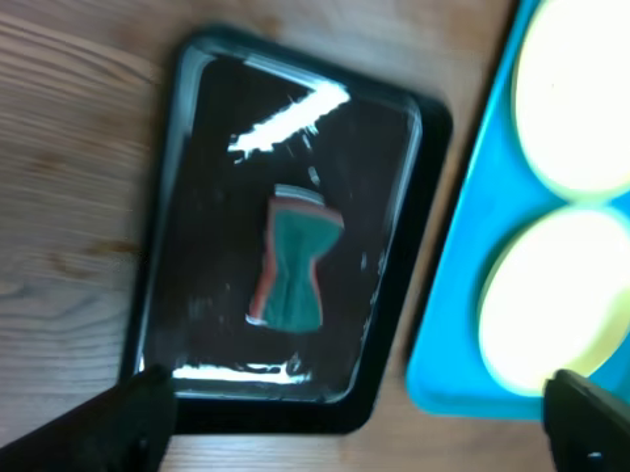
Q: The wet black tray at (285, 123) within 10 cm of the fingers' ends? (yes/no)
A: no
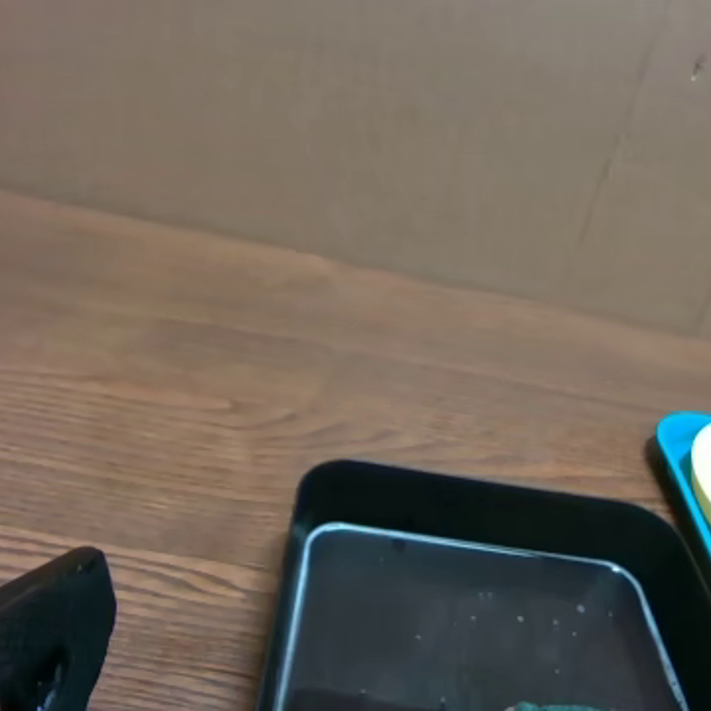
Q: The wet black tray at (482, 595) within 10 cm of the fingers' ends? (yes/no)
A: no
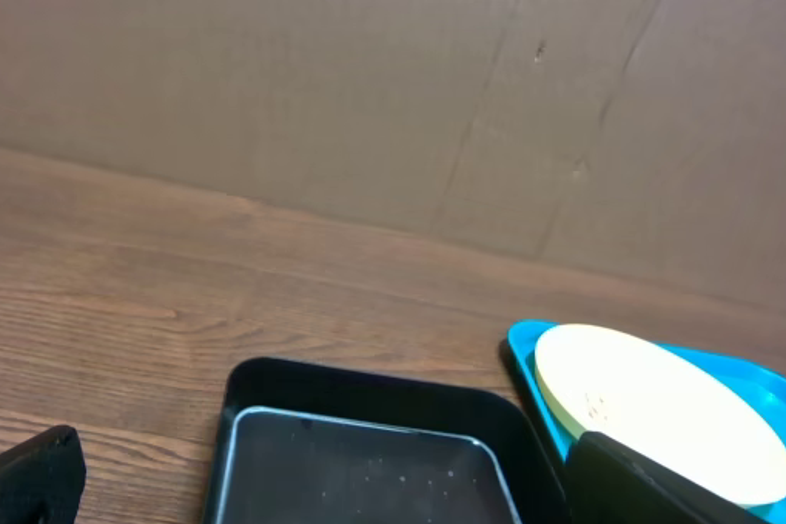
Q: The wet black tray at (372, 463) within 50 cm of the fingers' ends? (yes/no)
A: yes
